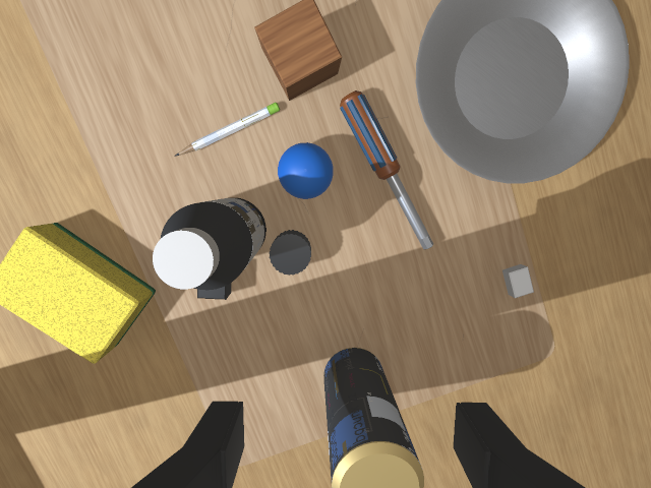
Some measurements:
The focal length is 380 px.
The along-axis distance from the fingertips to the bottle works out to 66 millimeters.
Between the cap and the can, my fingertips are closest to the can.
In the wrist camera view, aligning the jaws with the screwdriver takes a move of 35 millimeters right and 105 millimeters up.
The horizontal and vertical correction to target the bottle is 67 millimeters left and 55 millimeters up.
